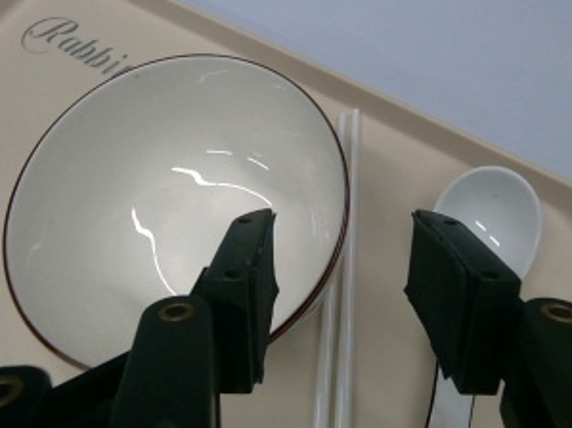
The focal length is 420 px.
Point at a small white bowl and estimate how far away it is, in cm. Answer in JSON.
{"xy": [196, 142], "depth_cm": 17.1}
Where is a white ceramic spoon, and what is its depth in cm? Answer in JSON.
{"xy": [488, 197], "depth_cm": 16.8}
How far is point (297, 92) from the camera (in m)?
0.142
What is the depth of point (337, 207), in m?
0.136
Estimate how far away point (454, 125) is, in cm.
20.5
